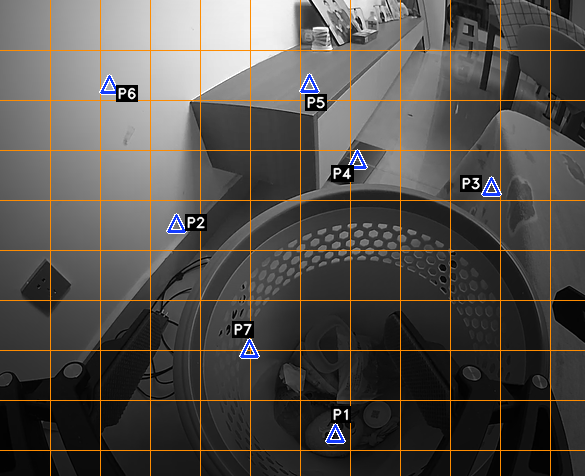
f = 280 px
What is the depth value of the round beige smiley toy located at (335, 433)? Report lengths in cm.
Estimated at 27.9 cm.
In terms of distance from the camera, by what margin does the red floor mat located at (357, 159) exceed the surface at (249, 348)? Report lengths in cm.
Just about 73.6 cm.
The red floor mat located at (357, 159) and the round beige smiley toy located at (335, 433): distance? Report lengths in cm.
The distance is about 90.2 cm.
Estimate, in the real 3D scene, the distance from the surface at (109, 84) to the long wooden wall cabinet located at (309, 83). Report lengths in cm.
My estimate is 43.6 cm.
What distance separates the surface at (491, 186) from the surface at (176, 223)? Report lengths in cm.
Estimated: 69.9 cm.
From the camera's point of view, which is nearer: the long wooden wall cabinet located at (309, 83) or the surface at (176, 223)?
The long wooden wall cabinet located at (309, 83).
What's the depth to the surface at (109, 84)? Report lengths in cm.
I'd estimate 38.3 cm.
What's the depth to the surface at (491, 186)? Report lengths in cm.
The depth is 35.4 cm.
